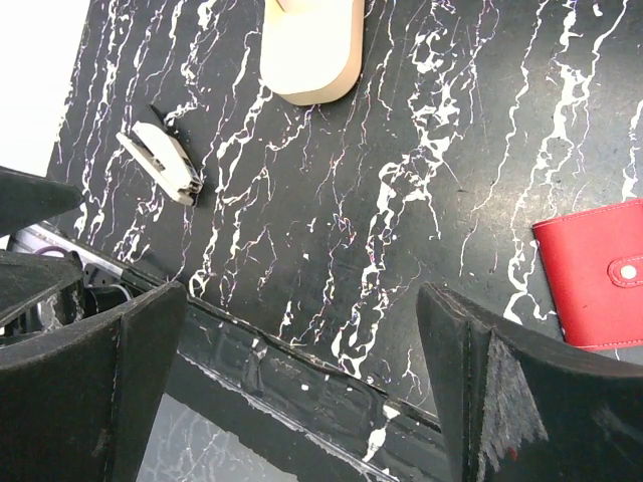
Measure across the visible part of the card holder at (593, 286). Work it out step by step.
Real span ≈ 10.5 cm
Edges: (586, 210), (618, 348)
Span in the image = √((618 − 586)² + (348 − 210)²) = 142 px
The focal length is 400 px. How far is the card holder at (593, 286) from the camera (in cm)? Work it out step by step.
Depth = focal length × real span ÷ span in the image = 400 × 10.5 ÷ 142 = 29.6 cm
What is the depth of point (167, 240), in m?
0.52
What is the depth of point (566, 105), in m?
0.33
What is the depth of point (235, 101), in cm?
48.3
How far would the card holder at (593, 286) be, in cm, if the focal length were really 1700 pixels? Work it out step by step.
Depth = focal length × real span ÷ span in the image = 1700 × 10.5 ÷ 142 = 125.7 cm
